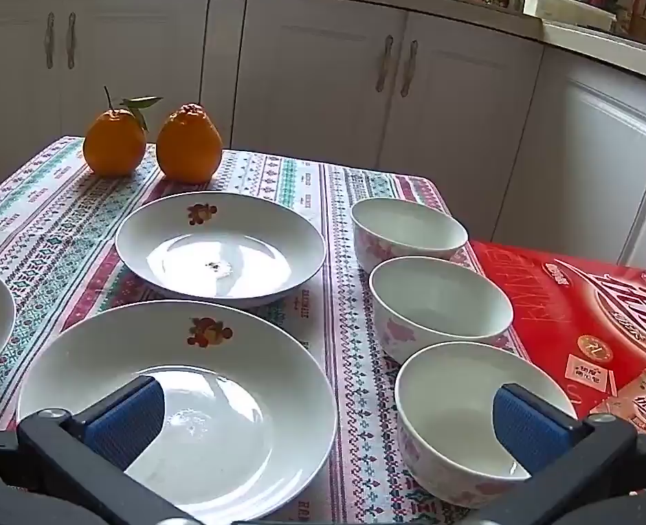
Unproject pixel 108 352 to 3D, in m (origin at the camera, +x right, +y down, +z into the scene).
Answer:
(-0.141, 0.059, 0.313)

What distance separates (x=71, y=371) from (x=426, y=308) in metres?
0.274

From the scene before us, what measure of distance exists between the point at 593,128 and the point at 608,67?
0.457 ft

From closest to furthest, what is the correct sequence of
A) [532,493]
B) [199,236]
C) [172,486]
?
1. [532,493]
2. [172,486]
3. [199,236]

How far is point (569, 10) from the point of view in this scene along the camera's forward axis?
1.114 metres

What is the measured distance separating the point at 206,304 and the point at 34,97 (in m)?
1.130

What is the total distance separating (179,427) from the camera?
290mm

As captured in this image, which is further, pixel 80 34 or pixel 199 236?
pixel 80 34

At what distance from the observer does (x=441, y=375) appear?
1.017 feet

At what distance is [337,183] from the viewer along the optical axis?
677 millimetres

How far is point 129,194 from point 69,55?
804 mm

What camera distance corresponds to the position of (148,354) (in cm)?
32.9

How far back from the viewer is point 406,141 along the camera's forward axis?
1287mm

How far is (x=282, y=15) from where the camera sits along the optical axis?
3.619 ft

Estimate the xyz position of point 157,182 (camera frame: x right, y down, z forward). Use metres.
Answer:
(-0.202, -0.097, 0.596)

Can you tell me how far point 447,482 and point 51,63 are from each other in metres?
1.295

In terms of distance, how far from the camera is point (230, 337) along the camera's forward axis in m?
0.343

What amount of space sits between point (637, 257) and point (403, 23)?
752 mm

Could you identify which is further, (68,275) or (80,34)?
(80,34)

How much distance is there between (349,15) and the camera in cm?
111.4

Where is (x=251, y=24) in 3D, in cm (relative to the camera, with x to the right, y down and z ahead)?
(-16.9, -56.1, 110.9)

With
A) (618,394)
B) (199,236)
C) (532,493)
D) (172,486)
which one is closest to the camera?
(532,493)
